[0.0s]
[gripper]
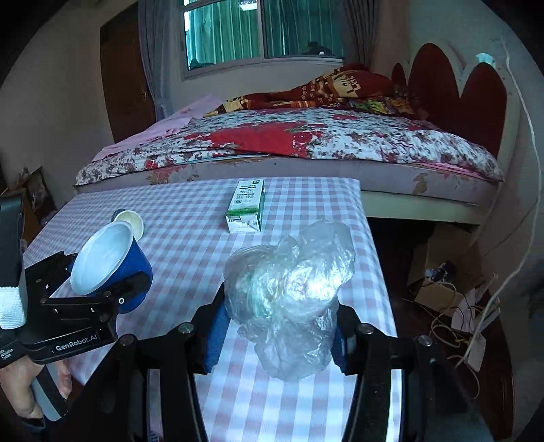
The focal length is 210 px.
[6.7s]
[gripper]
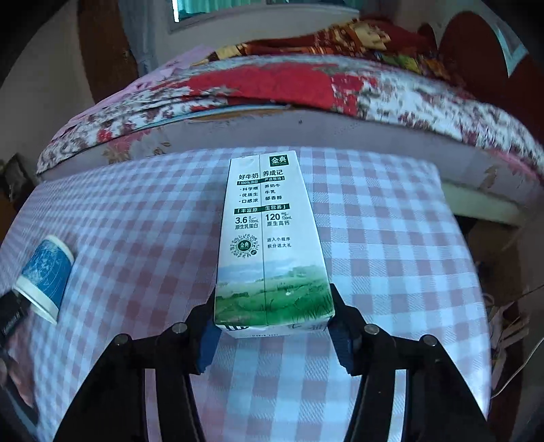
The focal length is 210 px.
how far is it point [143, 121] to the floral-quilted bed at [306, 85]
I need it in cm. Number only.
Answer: 30
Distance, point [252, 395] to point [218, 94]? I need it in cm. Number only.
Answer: 37
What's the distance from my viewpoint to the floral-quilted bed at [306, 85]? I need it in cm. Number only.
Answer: 26
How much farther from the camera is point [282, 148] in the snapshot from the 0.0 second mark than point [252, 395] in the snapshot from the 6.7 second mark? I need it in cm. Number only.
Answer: 43
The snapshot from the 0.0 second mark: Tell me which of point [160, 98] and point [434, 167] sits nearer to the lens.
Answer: point [434, 167]
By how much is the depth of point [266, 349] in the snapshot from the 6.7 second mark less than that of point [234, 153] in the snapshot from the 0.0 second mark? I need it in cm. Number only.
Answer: 44
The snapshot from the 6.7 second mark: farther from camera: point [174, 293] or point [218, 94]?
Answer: point [218, 94]
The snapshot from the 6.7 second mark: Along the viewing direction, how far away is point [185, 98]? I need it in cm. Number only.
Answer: 28
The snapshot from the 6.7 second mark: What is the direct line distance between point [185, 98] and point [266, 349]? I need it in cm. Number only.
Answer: 37
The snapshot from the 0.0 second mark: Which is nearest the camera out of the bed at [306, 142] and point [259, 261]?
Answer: point [259, 261]
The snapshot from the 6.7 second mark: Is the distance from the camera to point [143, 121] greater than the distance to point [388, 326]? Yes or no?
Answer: Yes
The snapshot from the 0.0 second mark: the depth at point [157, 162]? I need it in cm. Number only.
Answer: 59
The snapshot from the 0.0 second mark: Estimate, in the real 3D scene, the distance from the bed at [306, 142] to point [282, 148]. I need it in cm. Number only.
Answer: 7
